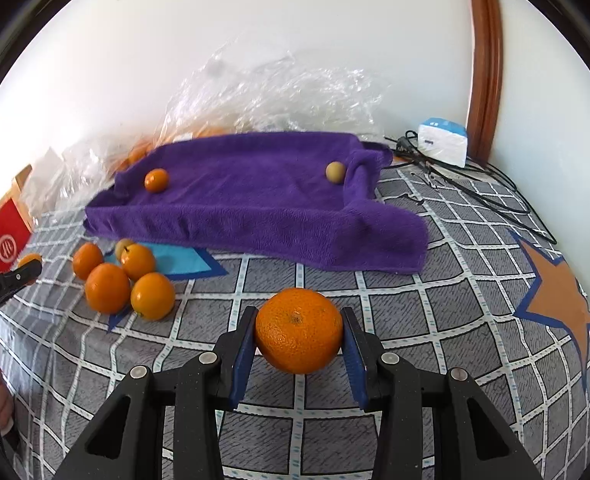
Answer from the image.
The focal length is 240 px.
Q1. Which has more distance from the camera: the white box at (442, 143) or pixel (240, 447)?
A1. The white box at (442, 143), it's more distant.

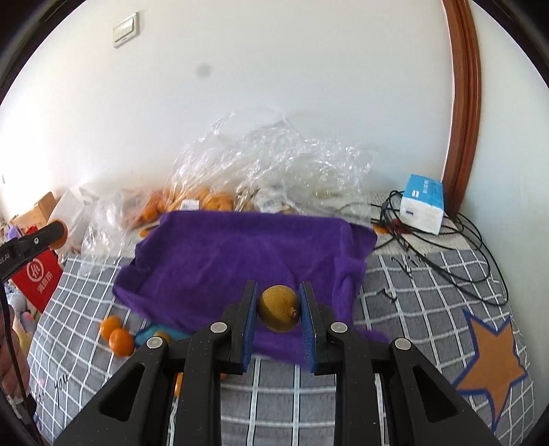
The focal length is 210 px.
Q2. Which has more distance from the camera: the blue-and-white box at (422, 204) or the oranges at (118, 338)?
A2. The blue-and-white box, it's more distant.

